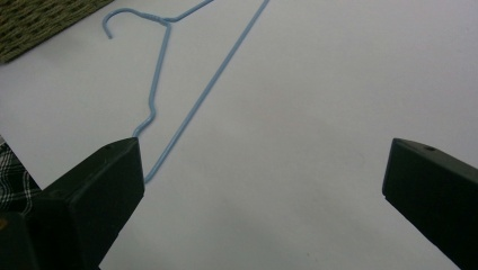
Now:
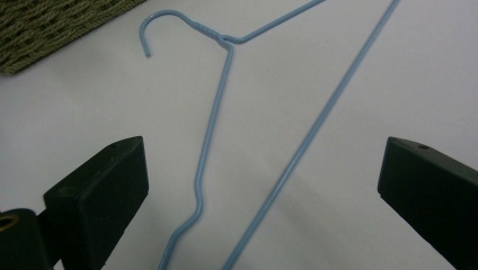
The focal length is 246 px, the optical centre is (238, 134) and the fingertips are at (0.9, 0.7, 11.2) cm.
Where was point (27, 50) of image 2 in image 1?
[17, 42]
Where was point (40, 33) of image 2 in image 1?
[26, 29]
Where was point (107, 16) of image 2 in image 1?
[77, 16]
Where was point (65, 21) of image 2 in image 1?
[46, 20]
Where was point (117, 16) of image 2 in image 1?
[85, 17]
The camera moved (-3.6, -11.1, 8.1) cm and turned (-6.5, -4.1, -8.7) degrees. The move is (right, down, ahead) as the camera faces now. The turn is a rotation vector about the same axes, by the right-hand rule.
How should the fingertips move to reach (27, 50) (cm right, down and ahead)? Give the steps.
Match in image 1: (17, 42)
Lens distortion: small
Without the rotation = (17, 42) rotated by (6.5, 4.1, 8.7) degrees = (54, -17)
Shift in y = -17 - 50 = -67 px
Pixels from centre = -17 - 134 = -151 px
Depth = (focal length * move down - pixels from centre * move ahead) / shift = (246 * (-11.1) - (-151) * 8.1) / (-67) = (-2730.6 - (-1223.1)) / (-67) = -1507.5 / (-67) = 22.5 cm
Right of the camera ≈ -19.5 cm
Down from the camera ≈ -7.8 cm
Offset = (right, down, depth) - fingertips = (-19.5, -7.8, 22.5) - (0.9, 0.7, 11.2) = (-20.4, -8.5, 11.3) cm
Between the fingers? no
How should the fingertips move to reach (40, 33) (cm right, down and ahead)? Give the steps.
Match in image 1: (26, 29)
Lens distortion: small
Without the rotation = (26, 29) rotated by (6.5, 4.1, 8.7) degrees = (63, -29)
Shift in y = -29 - 33 = -62 px
Pixels from centre = -29 - 134 = -163 px
Depth = (focal length * move down - pixels from centre * move ahead) / shift = (246 * (-11.1) - (-163) * 8.1) / (-62) = (-2730.6 - (-1320.3)) / (-62) = -1410.3 / (-62) = 22.7 cm
Right of the camera ≈ -18.5 cm
Down from the camera ≈ -9.5 cm
Offset = (right, down, depth) - fingertips = (-18.5, -9.5, 22.7) - (0.9, 0.7, 11.2) = (-19.4, -10.2, 11.5) cm
Between the fingers? no
